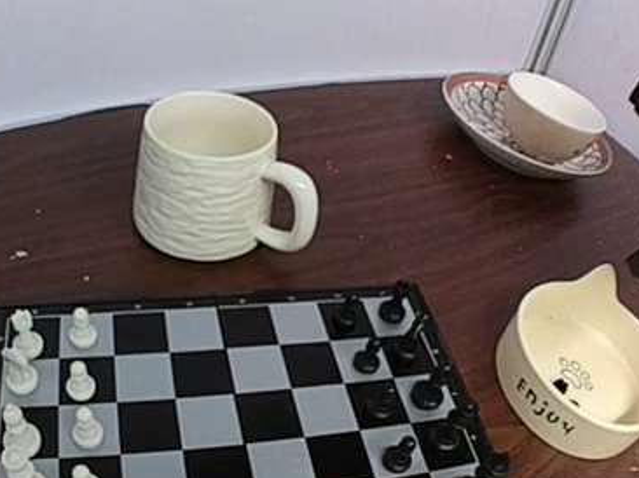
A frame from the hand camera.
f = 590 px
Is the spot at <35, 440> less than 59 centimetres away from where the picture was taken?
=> yep
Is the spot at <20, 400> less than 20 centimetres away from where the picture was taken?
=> nope
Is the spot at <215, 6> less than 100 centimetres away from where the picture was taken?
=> yep
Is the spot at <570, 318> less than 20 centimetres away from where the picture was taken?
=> nope
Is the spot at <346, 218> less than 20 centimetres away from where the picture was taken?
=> nope
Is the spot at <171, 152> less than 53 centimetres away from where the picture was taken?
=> yep
